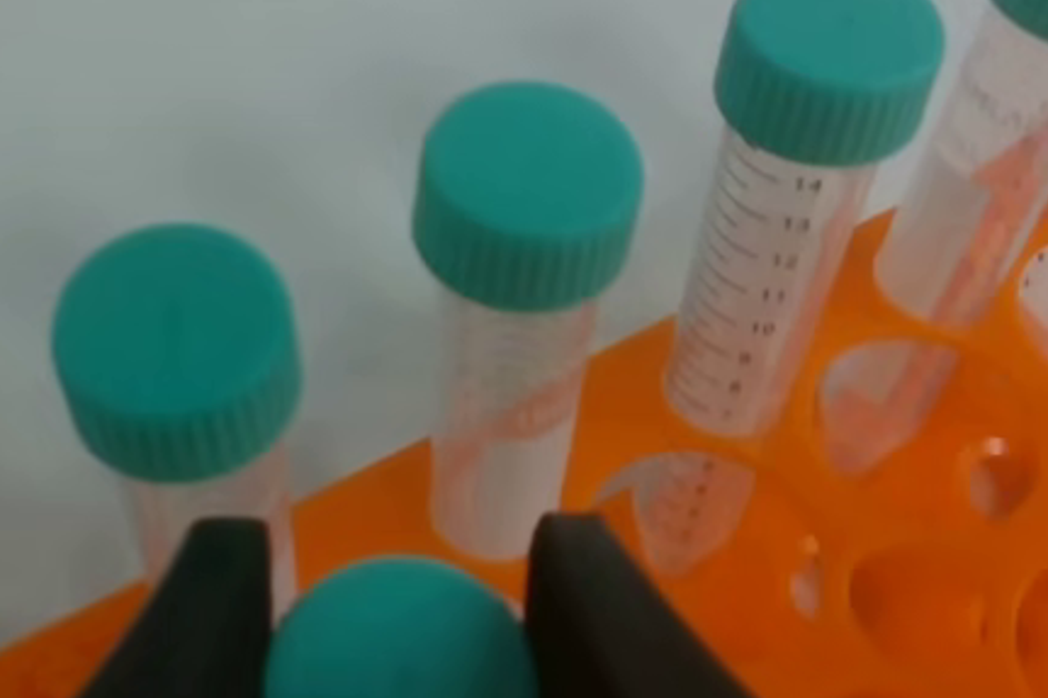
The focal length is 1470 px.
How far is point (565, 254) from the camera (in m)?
0.129
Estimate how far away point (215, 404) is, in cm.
11.9
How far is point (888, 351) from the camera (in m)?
0.195
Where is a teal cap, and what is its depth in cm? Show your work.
Position in the image: (528, 173)
Edges: (418, 181), (634, 212)
Size in pixels = √((634 − 418)² + (212 − 181)²) = 218 px
Actual size ≈ 1.9 cm
Depth = focal length × actual size / size in pixels = 1470 × 1.9 / 218 = 12.8 cm
